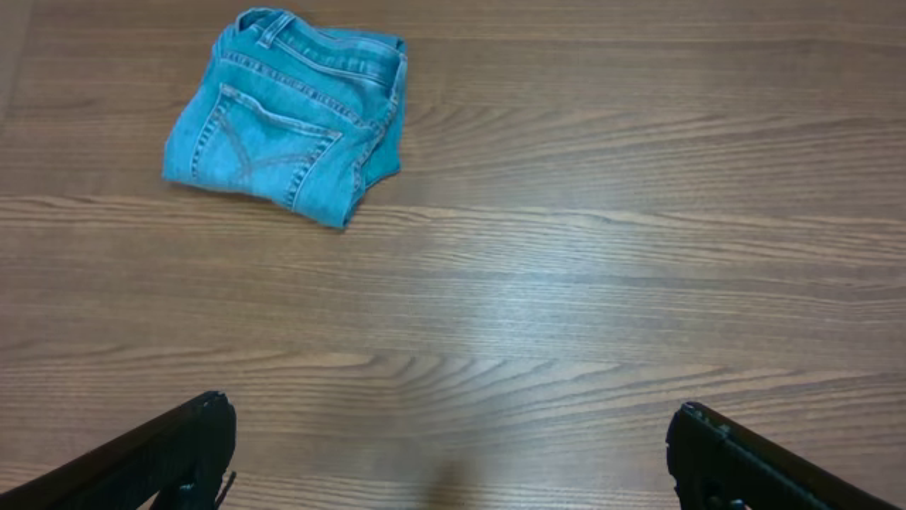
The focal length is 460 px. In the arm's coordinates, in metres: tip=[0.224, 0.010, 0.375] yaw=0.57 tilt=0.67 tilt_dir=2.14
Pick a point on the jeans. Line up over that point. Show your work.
Jeans: at (288, 133)
Spot straight below the gripper: (451, 370)
Gap right in the picture ≈ -0.171 m
Gap up in the picture ≈ 0.237 m
Picture right, in the arm's axes = (cos(yaw), sin(yaw)) = (cos(0.57), sin(0.57)) = (0.842, 0.540)
Picture up, in the arm's axes = (-sin(yaw), cos(yaw)) = (-0.540, 0.842)
Move = gap right · picture right + gap up · picture up = -0.171 · (0.842, 0.540) + 0.237 · (-0.540, 0.842) = (-0.272, 0.107) m
Target = tip + move = (0.224, 0.010) + (-0.272, 0.107) = (-0.048, 0.117) m
Length of the move = √((-0.272)² + 0.107²) = 0.292 m
Lined up to begin with (within 0.02 m)? 0.292 ≥ 0.02, so no
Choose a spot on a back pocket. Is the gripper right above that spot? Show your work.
Back pocket: at (259, 148)
Spot straight below the gripper: (451, 370)
Gap right in the picture ≈ -0.198 m
Gap up in the picture ≈ 0.221 m
Picture right, in the arm's axes = (cos(yaw), sin(yaw)) = (cos(0.57), sin(0.57)) = (0.842, 0.540)
Picture up, in the arm's axes = (-sin(yaw), cos(yaw)) = (-0.540, 0.842)
Move = gap right · picture right + gap up · picture up = -0.198 · (0.842, 0.540) + 0.221 · (-0.540, 0.842) = (-0.286, 0.079) m
Target = tip + move = (0.224, 0.010) + (-0.286, 0.079) = (-0.062, 0.089) m
Length of the move = √((-0.286)² + 0.079²) = 0.297 m
Lined up (within 0.02 m)? 0.297 ≥ 0.02, so no
